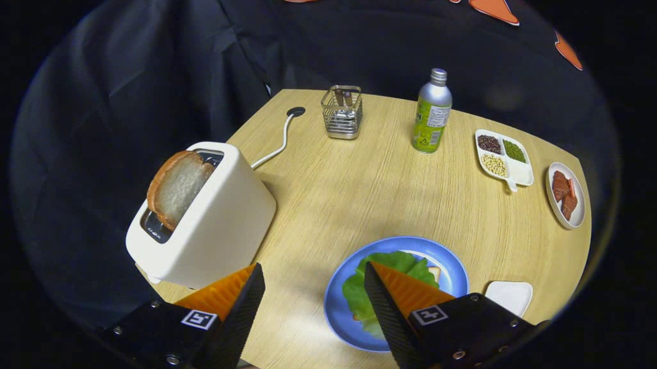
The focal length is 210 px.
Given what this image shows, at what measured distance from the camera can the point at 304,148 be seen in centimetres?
47.8

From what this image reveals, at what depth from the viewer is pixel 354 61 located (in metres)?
0.60

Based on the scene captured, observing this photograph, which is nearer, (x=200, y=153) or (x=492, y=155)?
(x=200, y=153)

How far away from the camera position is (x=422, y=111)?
332 millimetres

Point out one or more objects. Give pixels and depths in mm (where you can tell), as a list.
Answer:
- green bottle [431,112]: 317 mm
- leafy greens [405,262]: 261 mm
- wire holder [342,110]
- blue plate [449,266]: 247 mm
- white tray [511,293]
- white toaster [218,225]: 225 mm

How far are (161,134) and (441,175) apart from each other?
91.8cm

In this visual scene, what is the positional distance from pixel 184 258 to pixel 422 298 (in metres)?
0.22

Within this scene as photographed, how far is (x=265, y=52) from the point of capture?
726 millimetres

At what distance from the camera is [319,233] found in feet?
1.12

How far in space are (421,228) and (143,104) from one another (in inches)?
36.80

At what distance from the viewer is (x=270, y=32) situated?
0.62m

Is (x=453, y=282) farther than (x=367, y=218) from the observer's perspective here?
No

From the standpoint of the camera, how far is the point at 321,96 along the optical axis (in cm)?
62.1

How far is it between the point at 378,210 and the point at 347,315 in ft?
0.67

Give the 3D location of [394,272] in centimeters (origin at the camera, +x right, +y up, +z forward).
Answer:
(4.4, -6.6, 12.2)

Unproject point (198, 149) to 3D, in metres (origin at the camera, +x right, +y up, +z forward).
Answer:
(-0.188, 0.057, 0.259)

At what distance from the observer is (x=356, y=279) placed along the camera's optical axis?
259mm

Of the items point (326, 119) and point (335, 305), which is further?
point (326, 119)
